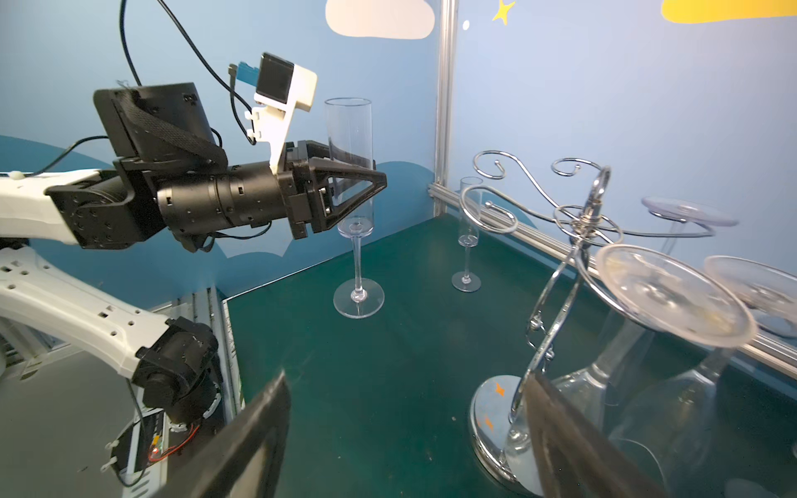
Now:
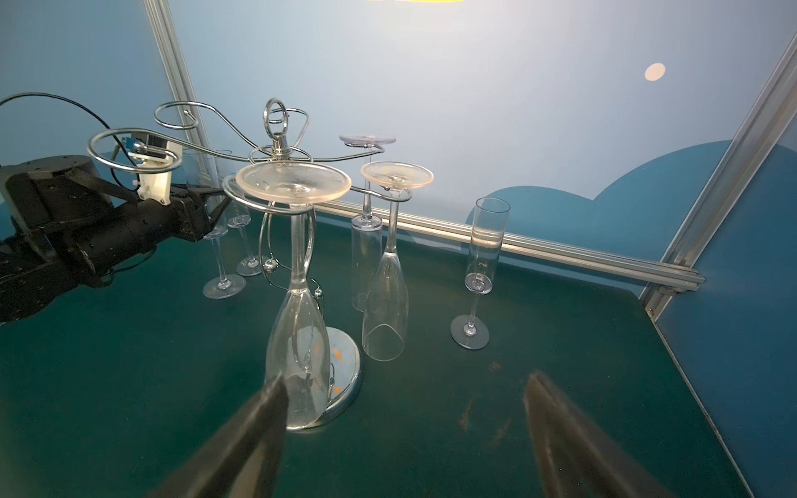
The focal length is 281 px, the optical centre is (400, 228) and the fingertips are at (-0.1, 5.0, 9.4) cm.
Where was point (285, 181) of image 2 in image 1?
[639, 279]
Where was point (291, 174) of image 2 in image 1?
[651, 273]
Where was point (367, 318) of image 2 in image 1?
[628, 426]
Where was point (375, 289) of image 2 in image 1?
[656, 403]
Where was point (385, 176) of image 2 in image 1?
[744, 283]
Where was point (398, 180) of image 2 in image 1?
[770, 298]
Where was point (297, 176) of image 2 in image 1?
[660, 278]
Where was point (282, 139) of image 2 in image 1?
[598, 207]
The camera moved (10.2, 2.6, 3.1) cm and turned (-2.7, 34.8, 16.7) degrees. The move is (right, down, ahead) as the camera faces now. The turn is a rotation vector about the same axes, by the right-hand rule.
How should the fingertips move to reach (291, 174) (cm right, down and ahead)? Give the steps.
In image 1: (651, 273)
Lens distortion: small
Corrected for the turn = (651, 273) rotated by (2.7, -34.8, -16.7) degrees = (436, 216)
Disparity in x = 436 - 291 = 145 px
Pixels from centre = 436 - 400 = 36 px
Depth = (focal length * move right - pixels from centre * move ahead) / disparity = (281 * 10.2 - 36 * 3.1) / 145 = (2866.2 - 111.6) / 145 = 2754.6 / 145 = 19.0 cm
Right of the camera ~ -7.4 cm
Down from the camera ~ -3.4 cm
Offset = (right, down, depth) - fingertips = (-7.4, -3.4, 19.0) - (-0.1, 5.0, 9.4) = (-7.3, -8.4, 9.6) cm
Between the fingers? no
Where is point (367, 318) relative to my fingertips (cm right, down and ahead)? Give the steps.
In image 1: (628, 426)
Lens distortion: small
Corrected for the turn = (628, 426) rotated by (2.7, -34.8, -16.7) degrees = (451, 328)
Disparity in x = 451 - 367 = 84 px
Pixels from centre = 451 - 400 = 51 px
Depth = (focal length * move right - pixels from centre * move ahead) / disparity = (281 * 10.2 - 51 * 3.1) / 84 = (2866.2 - 158.1) / 84 = 2708.1 / 84 = 32.2 cm
Right of the camera ~ -3.8 cm
Down from the camera ~ 9.7 cm
Offset = (right, down, depth) - fingertips = (-3.8, 9.7, 32.2) - (-0.1, 5.0, 9.4) = (-3.7, 4.7, 22.8) cm
Between the fingers? no
